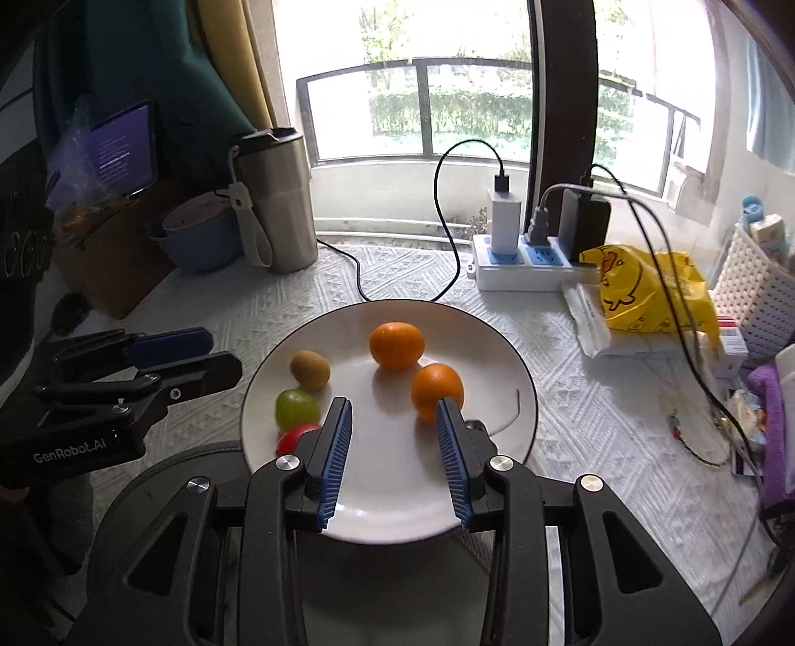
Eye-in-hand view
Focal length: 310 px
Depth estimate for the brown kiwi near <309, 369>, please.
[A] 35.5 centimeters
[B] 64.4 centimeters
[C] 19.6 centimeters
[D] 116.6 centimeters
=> [C]
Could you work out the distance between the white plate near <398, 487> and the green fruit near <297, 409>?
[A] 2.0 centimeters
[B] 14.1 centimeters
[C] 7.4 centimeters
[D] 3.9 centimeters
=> [C]
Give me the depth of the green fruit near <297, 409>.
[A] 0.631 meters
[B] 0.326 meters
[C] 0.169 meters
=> [C]
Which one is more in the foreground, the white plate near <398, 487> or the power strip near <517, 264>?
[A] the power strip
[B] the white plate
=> [B]
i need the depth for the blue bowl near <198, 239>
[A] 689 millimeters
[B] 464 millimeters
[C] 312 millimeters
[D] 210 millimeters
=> [C]
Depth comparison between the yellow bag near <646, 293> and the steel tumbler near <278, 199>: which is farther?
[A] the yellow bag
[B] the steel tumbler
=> [B]
